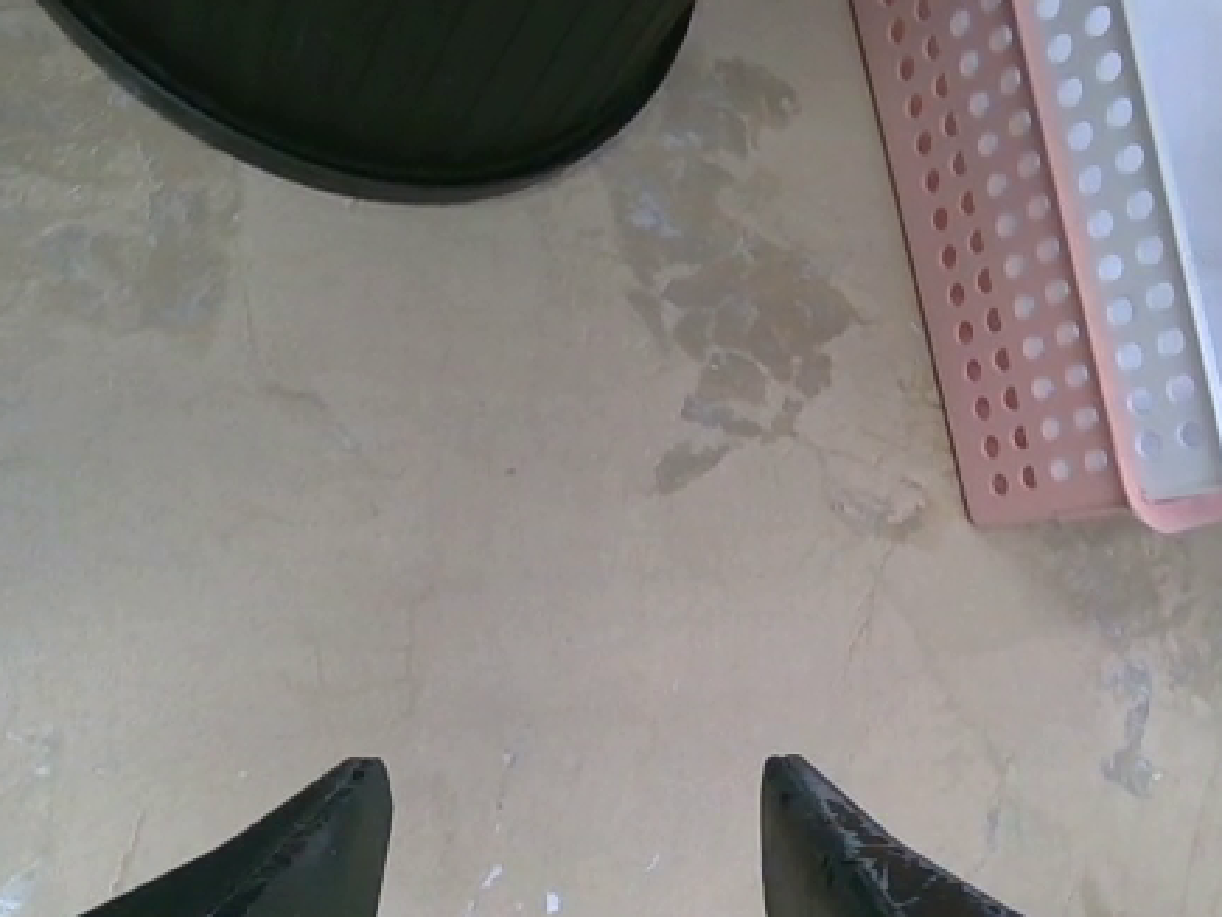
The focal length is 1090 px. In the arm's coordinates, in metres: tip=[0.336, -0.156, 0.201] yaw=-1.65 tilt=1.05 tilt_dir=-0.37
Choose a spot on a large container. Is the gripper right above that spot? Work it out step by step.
Large container: pixel (404, 57)
Going straight down, the gripper lands at: (312, 774)
Gap right in the image: about 0.002 m
Gap up in the image: about 0.184 m
Image right, in the arm's axes = (cos(yaw), sin(yaw)) = (cos(-1.65), sin(-1.65)) = (-0.079, -0.997)
Image up, in the arm's axes = (-sin(yaw), cos(yaw)) = (0.997, -0.079)
Move = gap right * image right + gap up * image up = 0.002 * (-0.079, -0.997) + 0.184 * (0.997, -0.079) = (0.183, -0.017) m
Goal = tip + move = (0.336, -0.156) + (0.183, -0.017) = (0.519, -0.173) m
Length of the move = sqrt(0.183^2 + (-0.017)^2) = 0.184 m
Lined up (within 0.02 m)? 0.184 >= 0.02, so no
